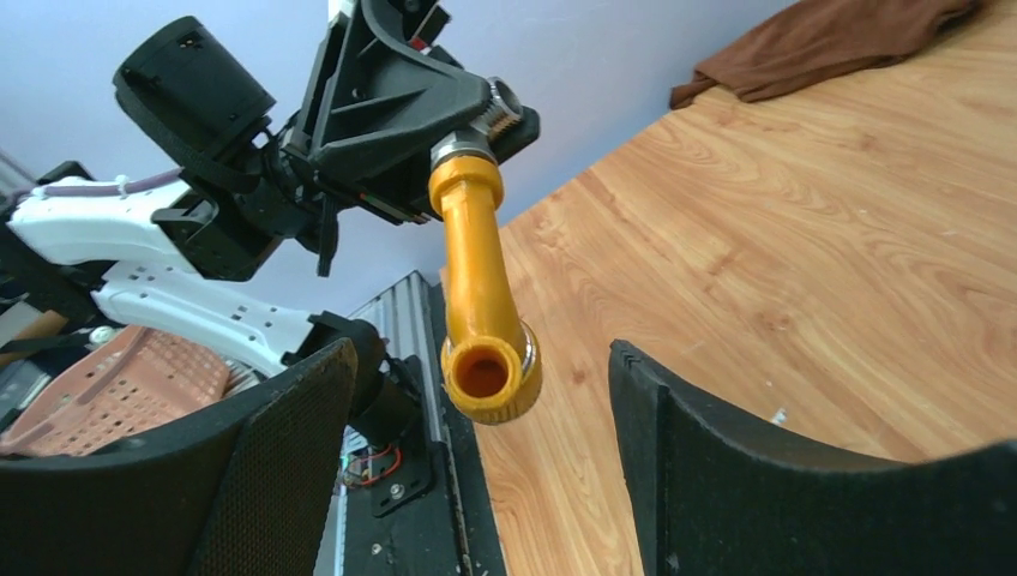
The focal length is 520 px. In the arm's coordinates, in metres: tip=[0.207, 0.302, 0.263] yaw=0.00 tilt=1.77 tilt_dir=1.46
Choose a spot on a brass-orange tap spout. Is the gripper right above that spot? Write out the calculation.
Brass-orange tap spout: at (477, 276)
Where the gripper would land: (483, 352)
Error right in the picture ≈ 0.005 m
Error up in the picture ≈ 0.021 m
Picture right, in the arm's axes = (cos(yaw), sin(yaw)) = (cos(0.00), sin(0.00)) = (1.000, 0.000)
Picture up, in the arm's axes = (-sin(yaw), cos(yaw)) = (0.000, 1.000)
Move = error right · picture right + error up · picture up = 0.005 · (1.000, 0.000) + 0.021 · (0.000, 1.000) = (0.005, 0.021) m
Goal = tip + move = (0.207, 0.302) + (0.005, 0.021) = (0.212, 0.323) m
Distance to move = √(0.005² + 0.021²) = 0.022 m
Lined up (within 0.02 m)? 0.022 ≥ 0.02, so no
